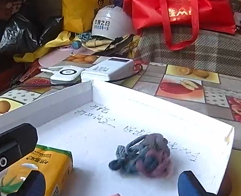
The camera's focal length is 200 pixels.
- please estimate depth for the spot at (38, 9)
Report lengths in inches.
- ~42.8 in.
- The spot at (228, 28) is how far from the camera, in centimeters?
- ~61.9 cm.
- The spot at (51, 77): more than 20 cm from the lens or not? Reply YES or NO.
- YES.
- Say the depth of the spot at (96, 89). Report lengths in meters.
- ~0.347 m.
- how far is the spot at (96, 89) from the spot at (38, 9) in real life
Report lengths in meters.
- ~1.030 m.
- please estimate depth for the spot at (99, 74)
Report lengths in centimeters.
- ~39.3 cm.
